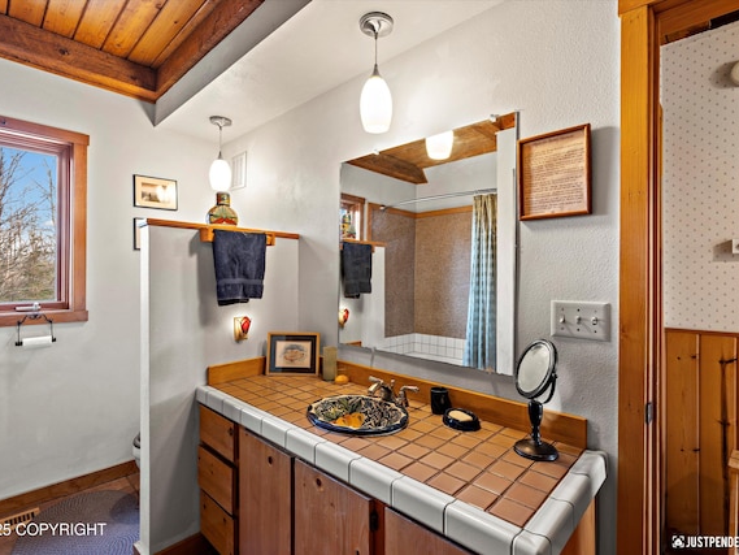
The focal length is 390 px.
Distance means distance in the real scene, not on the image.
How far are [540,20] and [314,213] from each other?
1345 mm

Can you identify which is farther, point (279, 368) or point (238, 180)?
point (238, 180)

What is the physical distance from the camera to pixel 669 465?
2.06 metres

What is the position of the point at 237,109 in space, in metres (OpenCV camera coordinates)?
(-0.79, -1.00, 2.33)

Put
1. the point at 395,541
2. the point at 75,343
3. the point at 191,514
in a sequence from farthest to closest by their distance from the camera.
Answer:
the point at 75,343 > the point at 191,514 > the point at 395,541

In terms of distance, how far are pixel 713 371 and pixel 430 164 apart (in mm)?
1819

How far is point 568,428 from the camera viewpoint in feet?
3.94

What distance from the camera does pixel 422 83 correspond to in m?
1.64

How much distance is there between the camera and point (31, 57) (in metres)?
2.15

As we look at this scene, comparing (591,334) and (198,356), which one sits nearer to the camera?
(591,334)

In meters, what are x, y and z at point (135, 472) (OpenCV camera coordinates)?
(-1.53, 1.27, 2.56)

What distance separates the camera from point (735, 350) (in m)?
1.87

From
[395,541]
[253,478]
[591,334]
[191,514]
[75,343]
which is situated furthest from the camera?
[75,343]

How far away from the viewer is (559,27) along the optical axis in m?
1.25

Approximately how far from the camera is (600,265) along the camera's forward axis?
117cm

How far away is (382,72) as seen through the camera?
180 centimetres

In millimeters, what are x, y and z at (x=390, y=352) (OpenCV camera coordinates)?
(96, 342, 1751)

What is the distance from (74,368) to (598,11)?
3.07m

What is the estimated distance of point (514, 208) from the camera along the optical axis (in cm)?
135

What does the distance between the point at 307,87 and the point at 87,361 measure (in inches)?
82.4

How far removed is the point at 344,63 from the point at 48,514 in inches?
111

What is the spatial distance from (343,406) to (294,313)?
862 mm
